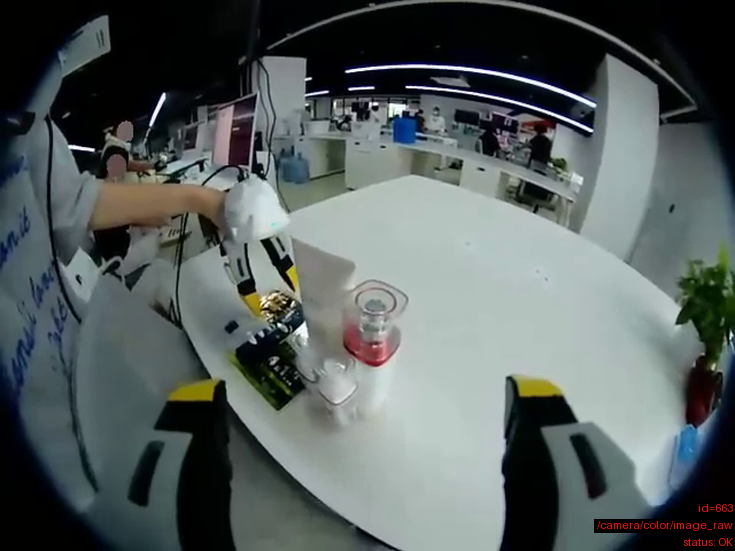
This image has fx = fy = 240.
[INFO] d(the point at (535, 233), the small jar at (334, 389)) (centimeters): 82.3
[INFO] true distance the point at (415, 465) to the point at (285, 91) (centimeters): 478.6
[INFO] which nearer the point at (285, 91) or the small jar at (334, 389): small jar at (334, 389)
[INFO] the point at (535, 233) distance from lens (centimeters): 67.5
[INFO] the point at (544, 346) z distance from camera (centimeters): 30.6
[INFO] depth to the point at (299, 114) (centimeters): 327.5
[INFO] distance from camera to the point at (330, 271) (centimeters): 16.6
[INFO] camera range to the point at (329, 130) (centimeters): 330.9
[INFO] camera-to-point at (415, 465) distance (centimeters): 18.7
